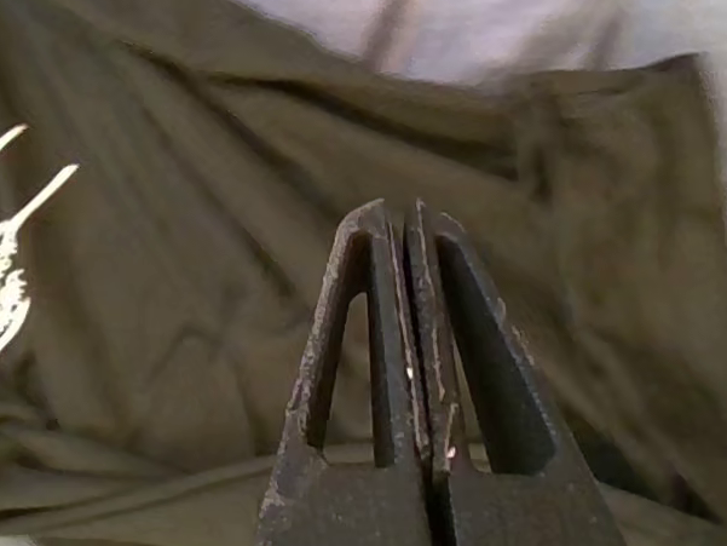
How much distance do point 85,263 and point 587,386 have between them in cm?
19.5

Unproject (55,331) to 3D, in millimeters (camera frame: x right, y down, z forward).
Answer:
(-123, 23, 304)

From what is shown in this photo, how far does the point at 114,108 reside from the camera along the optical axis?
1.007 ft

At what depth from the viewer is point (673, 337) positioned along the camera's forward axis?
25.3 cm

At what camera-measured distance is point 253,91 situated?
11.06 inches

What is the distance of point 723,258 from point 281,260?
0.15 metres

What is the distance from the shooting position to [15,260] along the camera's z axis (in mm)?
311

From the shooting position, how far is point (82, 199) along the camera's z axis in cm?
31.0

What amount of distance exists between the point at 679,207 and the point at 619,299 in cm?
3.5

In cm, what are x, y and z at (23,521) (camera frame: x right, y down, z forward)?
(-13.5, 9.8, 30.5)

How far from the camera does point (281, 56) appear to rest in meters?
0.27

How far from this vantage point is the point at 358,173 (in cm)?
27.8

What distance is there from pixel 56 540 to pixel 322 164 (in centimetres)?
18.5

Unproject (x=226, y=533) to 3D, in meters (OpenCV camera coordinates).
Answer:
(-0.050, 0.094, 0.284)

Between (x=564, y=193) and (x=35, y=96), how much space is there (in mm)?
221

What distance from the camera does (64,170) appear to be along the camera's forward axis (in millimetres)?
312

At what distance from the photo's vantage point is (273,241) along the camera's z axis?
280 millimetres

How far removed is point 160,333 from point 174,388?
0.02 meters
